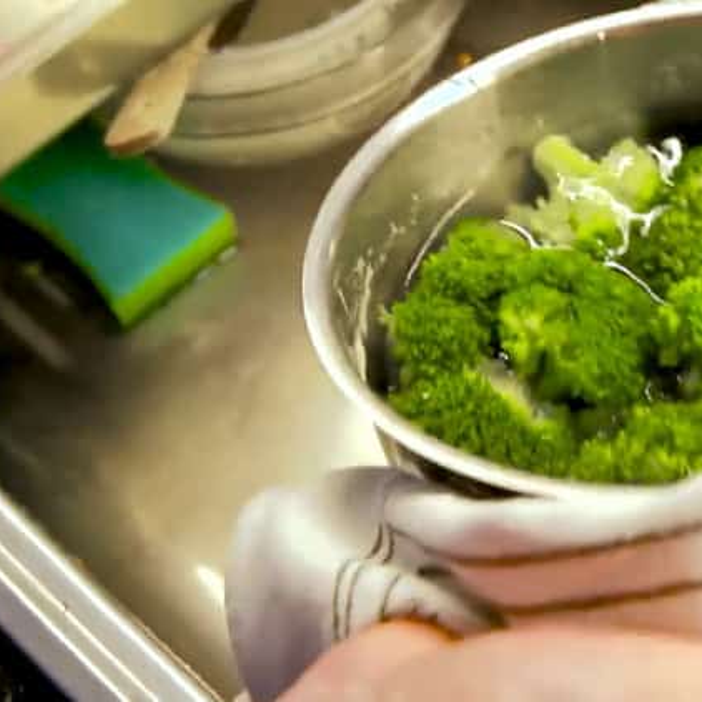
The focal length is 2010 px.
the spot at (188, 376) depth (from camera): 69.0 cm
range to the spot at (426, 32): 72.6 cm
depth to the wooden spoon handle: 65.8 cm
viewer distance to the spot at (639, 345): 57.0 cm
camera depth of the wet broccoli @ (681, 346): 56.2 cm
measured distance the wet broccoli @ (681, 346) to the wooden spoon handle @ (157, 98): 20.9 cm
